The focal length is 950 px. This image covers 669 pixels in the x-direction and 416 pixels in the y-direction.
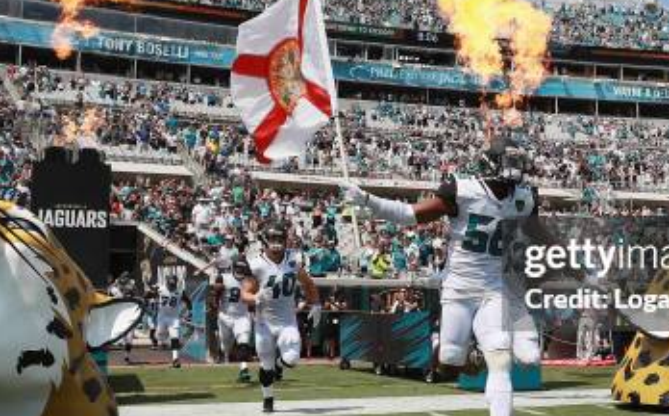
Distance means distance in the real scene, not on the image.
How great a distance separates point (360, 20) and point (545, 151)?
14189 millimetres

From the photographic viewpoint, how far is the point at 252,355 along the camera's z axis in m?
19.1

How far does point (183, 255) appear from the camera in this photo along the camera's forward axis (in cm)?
2745

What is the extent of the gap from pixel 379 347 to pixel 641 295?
6.99 metres

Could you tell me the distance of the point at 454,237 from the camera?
6850 millimetres

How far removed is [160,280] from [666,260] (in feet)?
52.1

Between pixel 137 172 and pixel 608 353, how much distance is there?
20.8 meters

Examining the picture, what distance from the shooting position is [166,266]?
2569 cm

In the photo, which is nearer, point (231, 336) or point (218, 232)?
point (231, 336)

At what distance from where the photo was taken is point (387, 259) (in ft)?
94.6

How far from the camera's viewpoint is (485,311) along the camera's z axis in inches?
260

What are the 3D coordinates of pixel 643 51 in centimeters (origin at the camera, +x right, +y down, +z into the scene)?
(1918, -972, 5727)

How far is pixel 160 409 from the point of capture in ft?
33.6

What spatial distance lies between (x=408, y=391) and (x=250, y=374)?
4067mm

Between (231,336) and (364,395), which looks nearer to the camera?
(364,395)

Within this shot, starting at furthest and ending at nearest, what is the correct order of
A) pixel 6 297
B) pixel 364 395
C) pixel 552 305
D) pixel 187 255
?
pixel 187 255, pixel 552 305, pixel 364 395, pixel 6 297

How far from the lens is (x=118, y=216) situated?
2912 centimetres

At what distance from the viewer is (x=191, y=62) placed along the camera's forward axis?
47.3 metres

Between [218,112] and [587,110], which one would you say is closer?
[218,112]

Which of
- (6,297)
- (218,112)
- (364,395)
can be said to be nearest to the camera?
(6,297)

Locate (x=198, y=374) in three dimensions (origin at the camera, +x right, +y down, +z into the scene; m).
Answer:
(-2.26, 2.78, 16.27)

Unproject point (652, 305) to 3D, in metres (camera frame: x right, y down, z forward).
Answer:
(3.17, 0.97, 9.30)

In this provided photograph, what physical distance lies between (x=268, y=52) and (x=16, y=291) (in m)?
6.50
